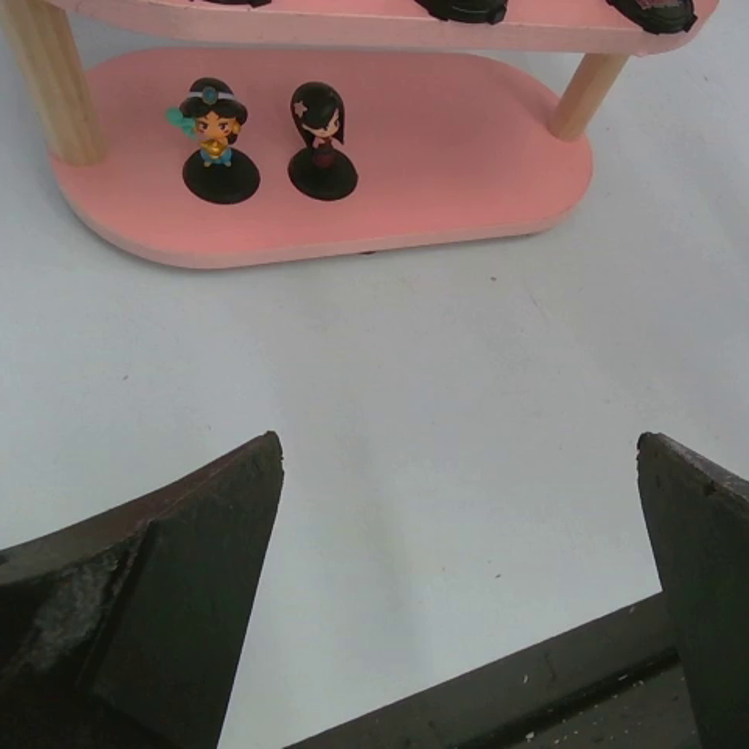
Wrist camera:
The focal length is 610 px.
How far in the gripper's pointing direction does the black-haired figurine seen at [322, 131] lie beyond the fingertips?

roughly 29.1 centimetres

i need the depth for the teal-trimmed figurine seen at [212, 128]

roughly 36.3 centimetres

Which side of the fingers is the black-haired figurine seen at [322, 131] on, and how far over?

left: 8.9 centimetres

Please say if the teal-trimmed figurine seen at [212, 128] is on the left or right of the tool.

left

